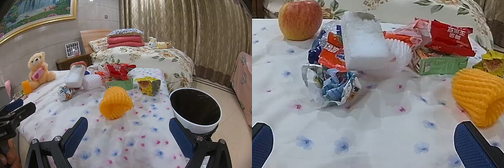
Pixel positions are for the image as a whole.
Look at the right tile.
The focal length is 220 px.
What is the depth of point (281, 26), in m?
0.40
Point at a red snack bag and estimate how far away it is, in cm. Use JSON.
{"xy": [450, 38], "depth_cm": 31.0}
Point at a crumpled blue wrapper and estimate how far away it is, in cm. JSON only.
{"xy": [335, 85], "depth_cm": 24.8}
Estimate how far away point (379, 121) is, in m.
0.23
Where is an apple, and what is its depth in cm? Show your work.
Position in the image: (299, 19)
Endpoints: (299, 0), (301, 41)
Apparent size = √((301 − 299)² + (41 − 0)²) = 41 px
Actual size ≈ 7.8 cm
Distance = focal length × actual size / apparent size = 220 × 7.8 / 41 = 41.9 cm
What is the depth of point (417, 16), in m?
1.02
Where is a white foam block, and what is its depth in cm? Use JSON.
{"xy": [364, 39], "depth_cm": 26.1}
